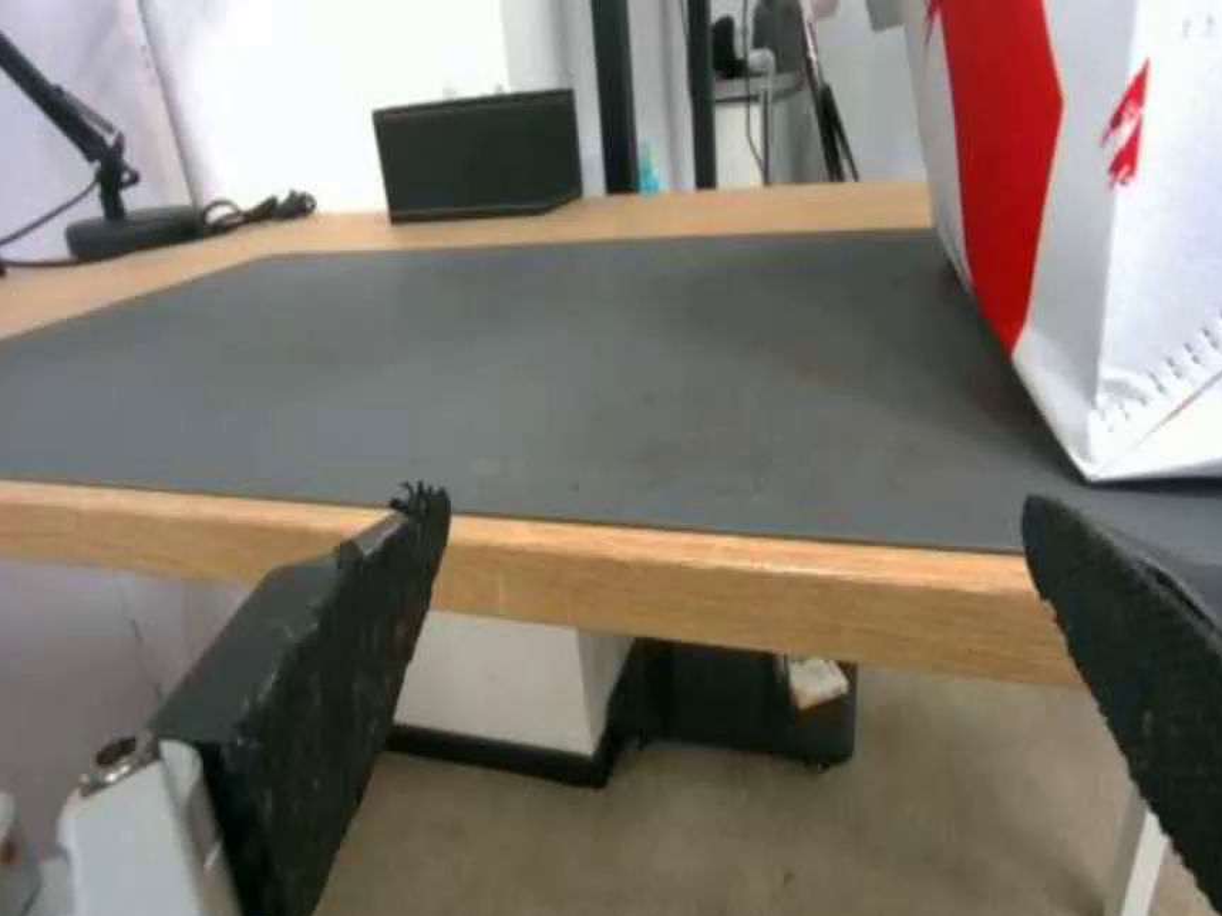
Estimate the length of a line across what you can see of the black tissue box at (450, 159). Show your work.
Physical size ≈ 23.0 cm
Opposite edges: (381, 166), (578, 148)
Size in pixels = √((578 − 381)² + (166 − 148)²) = 198 px
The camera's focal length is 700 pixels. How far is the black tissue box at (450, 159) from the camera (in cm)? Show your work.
Depth = focal length × physical size ÷ size in pixels = 700 × 23.0 ÷ 198 = 81.3 cm
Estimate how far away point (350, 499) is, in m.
0.286
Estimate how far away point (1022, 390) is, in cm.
30.2
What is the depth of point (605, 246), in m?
0.606
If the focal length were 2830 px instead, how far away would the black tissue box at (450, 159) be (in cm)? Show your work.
Depth = focal length × physical size ÷ size in pixels = 2830 × 23.0 ÷ 198 = 328.7 cm
